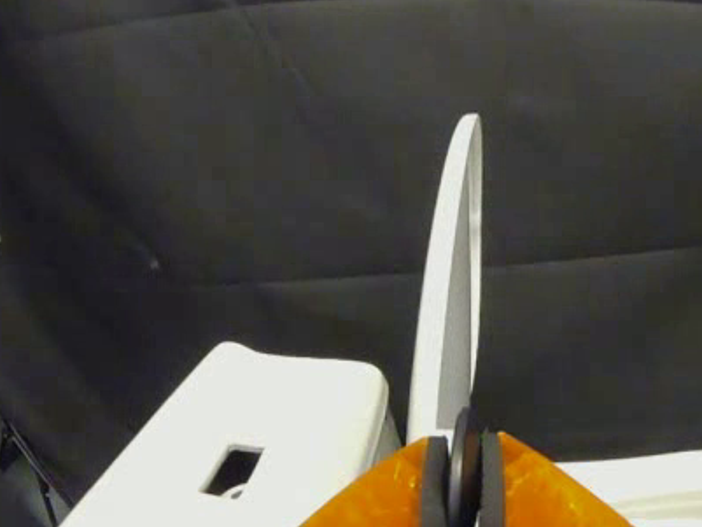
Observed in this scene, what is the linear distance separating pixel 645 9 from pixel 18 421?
1197 millimetres

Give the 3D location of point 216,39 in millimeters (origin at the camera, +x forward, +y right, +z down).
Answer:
(647, -178, -308)

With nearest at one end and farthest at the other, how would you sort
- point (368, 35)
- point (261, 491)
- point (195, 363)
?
1. point (261, 491)
2. point (368, 35)
3. point (195, 363)

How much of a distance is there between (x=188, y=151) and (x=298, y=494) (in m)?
0.50

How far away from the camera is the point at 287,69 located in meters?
0.66

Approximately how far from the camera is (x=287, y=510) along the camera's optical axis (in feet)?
1.19

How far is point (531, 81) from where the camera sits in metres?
0.64

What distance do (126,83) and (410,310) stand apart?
509mm

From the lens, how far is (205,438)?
17.25 inches

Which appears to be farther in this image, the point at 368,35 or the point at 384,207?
the point at 384,207

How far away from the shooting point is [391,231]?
0.73 m

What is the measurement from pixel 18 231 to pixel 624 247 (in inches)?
34.37

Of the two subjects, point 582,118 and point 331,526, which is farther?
point 582,118

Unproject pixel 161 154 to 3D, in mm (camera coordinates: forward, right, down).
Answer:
(706, -249, -153)

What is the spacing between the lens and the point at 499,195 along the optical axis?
0.70 m

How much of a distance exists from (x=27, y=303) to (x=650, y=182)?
3.085 feet

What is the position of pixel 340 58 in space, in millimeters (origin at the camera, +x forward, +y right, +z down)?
(650, -20, -279)

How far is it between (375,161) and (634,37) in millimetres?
376

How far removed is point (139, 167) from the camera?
71.3 cm

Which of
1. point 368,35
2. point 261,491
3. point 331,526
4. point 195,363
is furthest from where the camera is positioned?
point 195,363

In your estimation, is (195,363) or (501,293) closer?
(501,293)

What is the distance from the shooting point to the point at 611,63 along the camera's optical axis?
61.5 centimetres

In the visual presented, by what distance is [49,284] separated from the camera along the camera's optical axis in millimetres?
793
